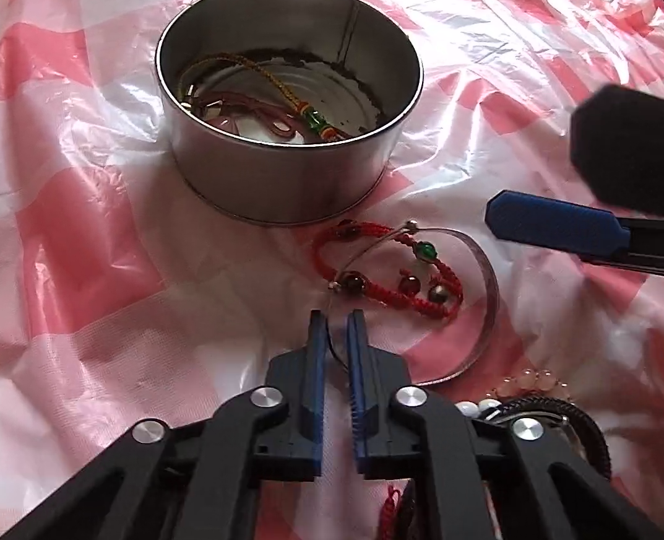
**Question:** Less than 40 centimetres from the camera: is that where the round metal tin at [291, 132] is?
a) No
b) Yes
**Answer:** b

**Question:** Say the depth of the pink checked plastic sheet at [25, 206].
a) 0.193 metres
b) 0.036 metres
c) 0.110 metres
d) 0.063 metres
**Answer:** c

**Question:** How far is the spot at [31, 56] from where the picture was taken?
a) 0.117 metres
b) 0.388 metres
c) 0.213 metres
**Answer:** a

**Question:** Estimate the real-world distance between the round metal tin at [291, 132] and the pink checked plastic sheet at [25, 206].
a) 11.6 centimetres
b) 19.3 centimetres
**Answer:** a

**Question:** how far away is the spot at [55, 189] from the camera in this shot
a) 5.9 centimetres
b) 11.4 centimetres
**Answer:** b

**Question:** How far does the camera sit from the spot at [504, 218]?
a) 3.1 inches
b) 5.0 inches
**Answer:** b

